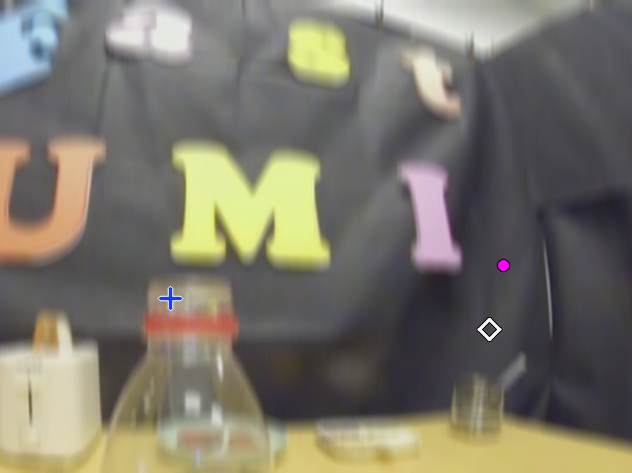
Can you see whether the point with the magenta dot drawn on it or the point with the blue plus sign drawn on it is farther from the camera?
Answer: the point with the magenta dot drawn on it
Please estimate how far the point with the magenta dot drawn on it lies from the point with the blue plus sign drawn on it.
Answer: 1204 mm
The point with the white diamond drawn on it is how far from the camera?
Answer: 1111 mm
